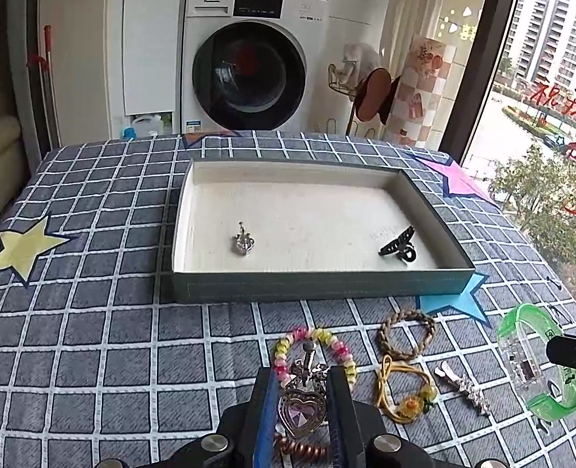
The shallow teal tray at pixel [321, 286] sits 11.6 inches from the camera.
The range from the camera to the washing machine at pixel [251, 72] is 52.6 inches.
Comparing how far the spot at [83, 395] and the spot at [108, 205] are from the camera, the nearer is the spot at [83, 395].
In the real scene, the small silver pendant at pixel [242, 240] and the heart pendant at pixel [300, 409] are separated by 9.6 inches, point to point.
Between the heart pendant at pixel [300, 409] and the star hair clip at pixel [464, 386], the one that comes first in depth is the heart pendant.
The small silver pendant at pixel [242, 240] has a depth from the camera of 13.7 inches.
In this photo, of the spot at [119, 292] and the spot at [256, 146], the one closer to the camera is the spot at [119, 292].
